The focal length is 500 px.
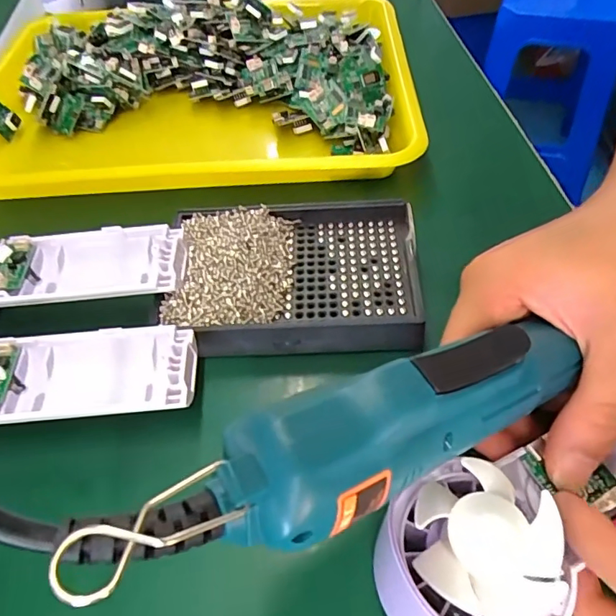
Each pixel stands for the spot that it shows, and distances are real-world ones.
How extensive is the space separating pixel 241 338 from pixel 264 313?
0.019 metres

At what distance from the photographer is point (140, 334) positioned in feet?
0.798

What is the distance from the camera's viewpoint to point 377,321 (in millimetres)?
240

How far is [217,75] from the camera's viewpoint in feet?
1.317

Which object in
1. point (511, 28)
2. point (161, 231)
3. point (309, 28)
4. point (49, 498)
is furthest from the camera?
point (511, 28)

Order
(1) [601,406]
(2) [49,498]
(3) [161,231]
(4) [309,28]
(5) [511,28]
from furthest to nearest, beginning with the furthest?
1. (5) [511,28]
2. (4) [309,28]
3. (3) [161,231]
4. (2) [49,498]
5. (1) [601,406]

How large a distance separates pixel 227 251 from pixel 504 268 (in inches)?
5.78

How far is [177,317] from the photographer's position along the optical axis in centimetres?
25.3

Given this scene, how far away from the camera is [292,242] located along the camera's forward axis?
29.2 cm

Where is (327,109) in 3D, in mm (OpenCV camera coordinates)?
(14, -140, 354)

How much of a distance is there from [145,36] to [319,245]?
23.4cm

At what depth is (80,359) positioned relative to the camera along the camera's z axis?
0.245 meters

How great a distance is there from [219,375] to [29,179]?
18.4 centimetres

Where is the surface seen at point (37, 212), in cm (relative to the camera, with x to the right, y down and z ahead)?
(-18.4, -6.5, 34.9)

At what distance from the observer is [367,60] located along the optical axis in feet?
1.190

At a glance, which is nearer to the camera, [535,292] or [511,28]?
[535,292]

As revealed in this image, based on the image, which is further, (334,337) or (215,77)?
(215,77)

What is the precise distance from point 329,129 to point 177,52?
5.66 inches

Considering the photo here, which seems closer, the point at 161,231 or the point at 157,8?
the point at 161,231

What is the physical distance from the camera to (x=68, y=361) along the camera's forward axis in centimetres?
24.4

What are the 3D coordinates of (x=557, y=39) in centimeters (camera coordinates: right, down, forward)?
(54.0, -58.3, 106.6)

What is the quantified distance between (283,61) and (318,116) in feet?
0.210

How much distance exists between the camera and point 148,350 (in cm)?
24.3
